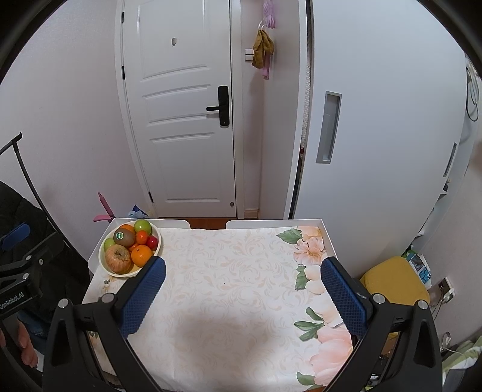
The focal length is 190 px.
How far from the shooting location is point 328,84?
332 mm

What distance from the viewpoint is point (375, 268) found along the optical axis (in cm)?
70.6

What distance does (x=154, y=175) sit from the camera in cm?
137.2

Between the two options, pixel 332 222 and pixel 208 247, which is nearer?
pixel 208 247

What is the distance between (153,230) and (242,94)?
3.163ft

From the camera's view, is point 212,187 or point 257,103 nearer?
point 257,103

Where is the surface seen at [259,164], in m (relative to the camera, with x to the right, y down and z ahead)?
(0.135, -0.309, 1.325)

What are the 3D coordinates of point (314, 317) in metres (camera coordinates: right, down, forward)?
(0.149, 0.230, 0.308)

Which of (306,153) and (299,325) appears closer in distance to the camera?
(299,325)

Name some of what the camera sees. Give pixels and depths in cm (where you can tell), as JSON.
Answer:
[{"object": "yellow cushion", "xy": [395, 280]}, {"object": "bowl", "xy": [120, 273], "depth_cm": 35.8}]

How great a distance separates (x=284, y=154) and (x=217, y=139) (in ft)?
2.55

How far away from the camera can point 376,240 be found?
71.0 centimetres

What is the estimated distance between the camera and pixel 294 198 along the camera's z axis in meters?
0.55

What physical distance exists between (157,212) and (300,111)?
5.164ft

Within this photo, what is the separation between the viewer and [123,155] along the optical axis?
1.13 meters

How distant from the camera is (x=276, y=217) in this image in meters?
0.71

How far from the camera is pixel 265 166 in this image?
1.04m

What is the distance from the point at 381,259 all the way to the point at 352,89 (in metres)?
0.96
